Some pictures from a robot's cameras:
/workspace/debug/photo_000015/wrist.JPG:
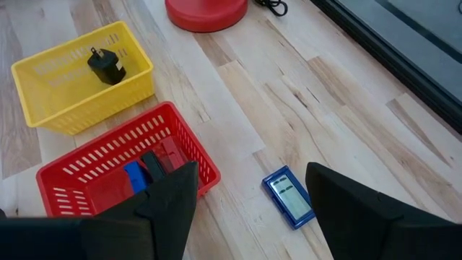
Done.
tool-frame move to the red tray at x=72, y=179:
left 18.7 centimetres, down 8.5 centimetres, forward 12.8 centimetres
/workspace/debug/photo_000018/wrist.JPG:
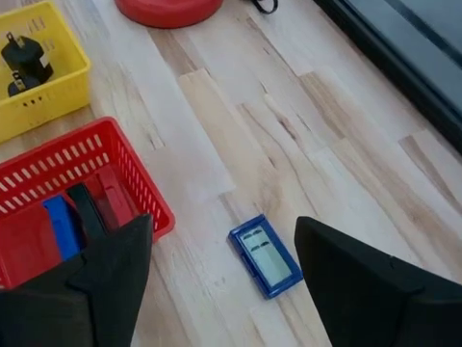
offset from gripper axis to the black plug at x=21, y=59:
left 18.3 centimetres, up 5.6 centimetres
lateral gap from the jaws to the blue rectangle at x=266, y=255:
right 4.8 centimetres
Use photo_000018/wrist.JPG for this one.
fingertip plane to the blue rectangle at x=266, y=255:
12.5 centimetres
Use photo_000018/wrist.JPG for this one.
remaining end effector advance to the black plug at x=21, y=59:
23.3 centimetres
